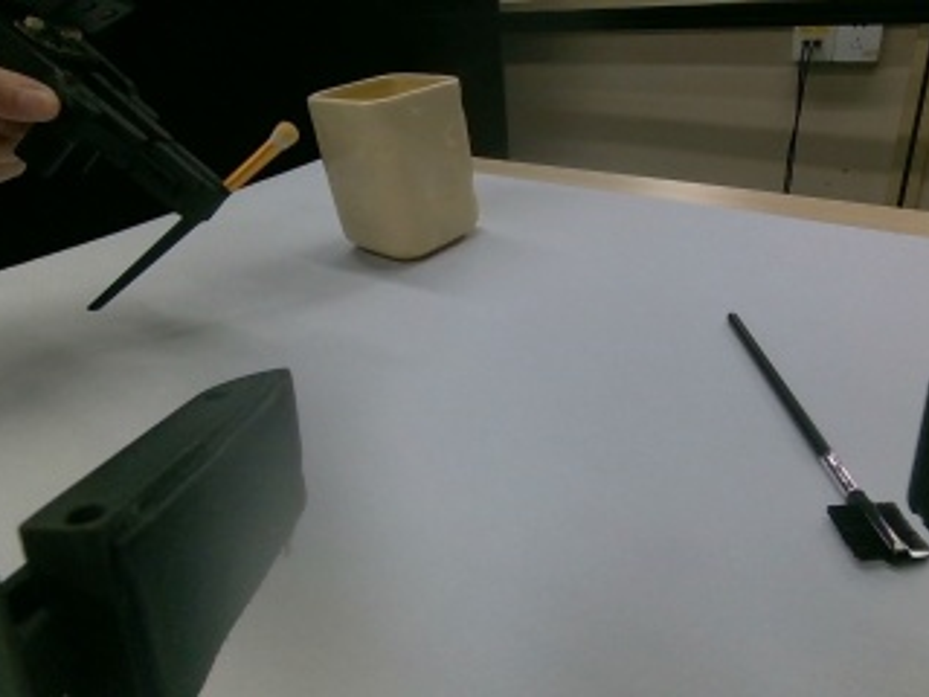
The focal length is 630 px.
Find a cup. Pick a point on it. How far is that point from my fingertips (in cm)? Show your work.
Where the fingertips would meet: at (597, 384), depth: about 11.2 cm
Cup: at (396, 164), depth: about 40.2 cm
Ahead = object depth - fingertip depth = 40.2 - 11.2 = 29.0 cm
Right of the fingertips: about -10.5 cm
Down from the fingertips: about -12.3 cm
Total distance = sqrt(ahead^2 + right^2 + down^2) = sqrt(29.0^2 + (-10.5)^2 + (-12.3)^2) = 33.2 cm
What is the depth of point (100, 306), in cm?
41.4
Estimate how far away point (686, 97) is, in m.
1.495
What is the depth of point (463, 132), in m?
0.430
